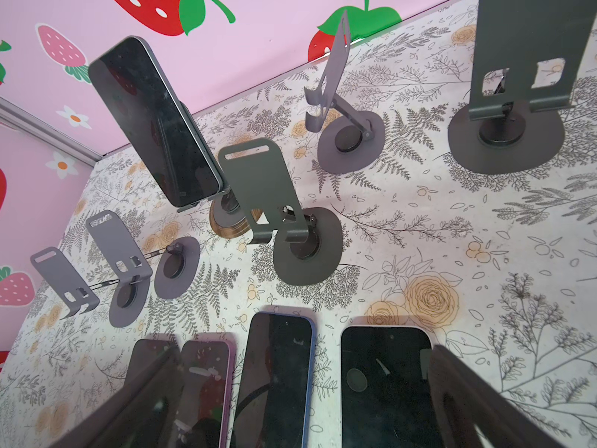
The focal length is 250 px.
Estimate the camera's range to the surface at x=448, y=352.
roughly 85 mm
Is the phone at x=153, y=124 or is the surface at x=186, y=302 the farther one from the camera?
the surface at x=186, y=302
From the camera, how far is the surface at x=452, y=132?
roughly 242 mm
How far back from the lens is the surface at x=379, y=282?
roughly 224 mm
Is the surface at x=234, y=153 or the surface at x=200, y=391 the nearer one?
the surface at x=234, y=153
Estimate the distance between the camera and the surface at x=55, y=277.
roughly 321 mm
Straight-line distance, the phone at x=153, y=124 to the surface at x=452, y=132?
roughly 296 mm
